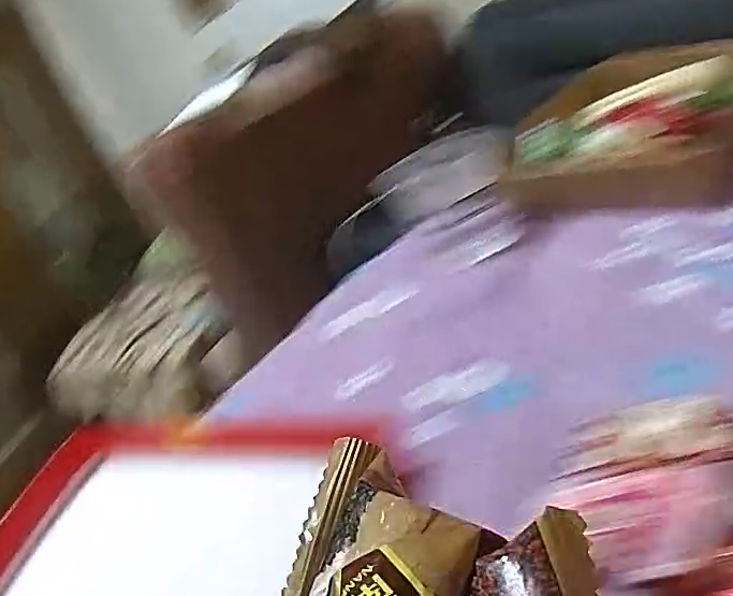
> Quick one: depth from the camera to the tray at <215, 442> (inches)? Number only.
14.0
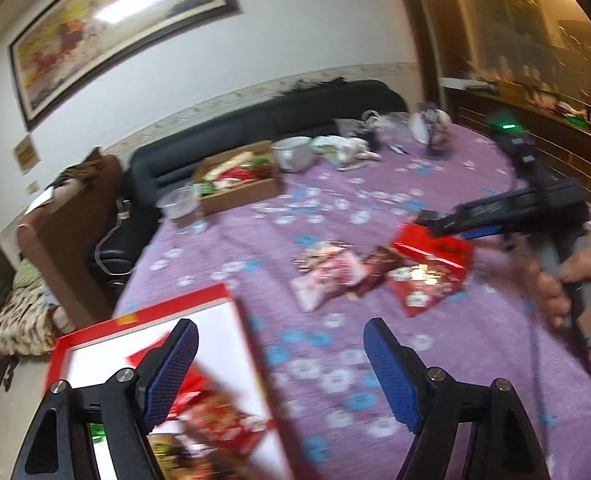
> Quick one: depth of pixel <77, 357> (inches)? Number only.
8.7
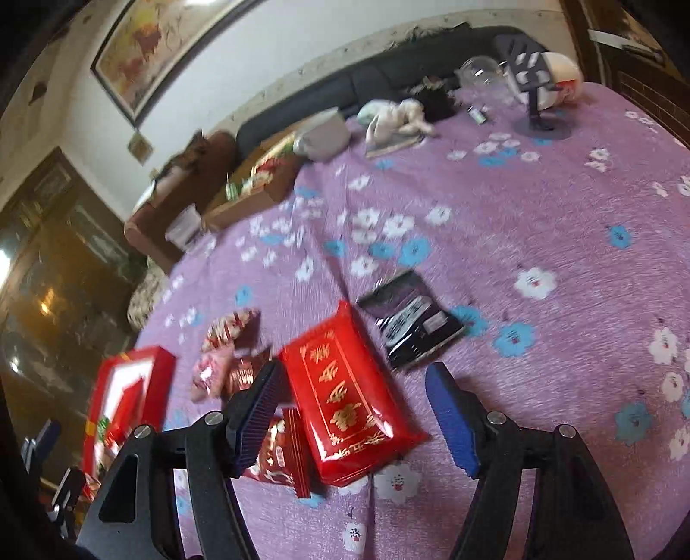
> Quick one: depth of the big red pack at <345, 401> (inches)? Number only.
5.2
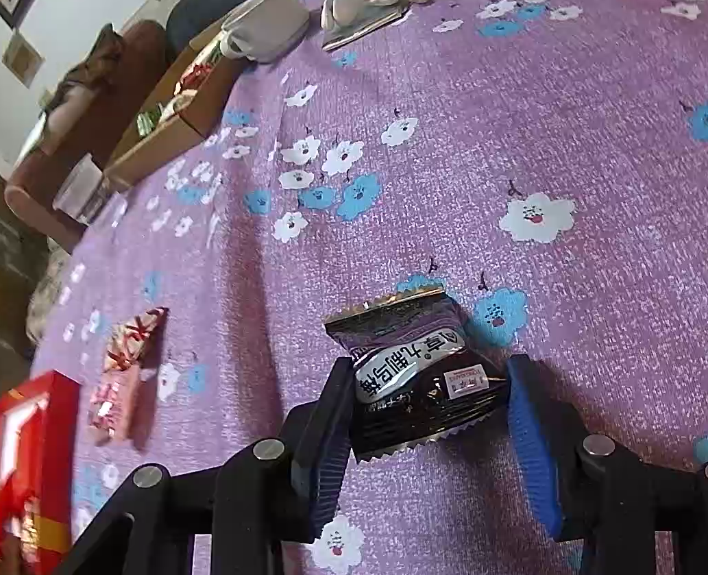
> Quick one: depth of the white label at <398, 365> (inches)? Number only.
4.5
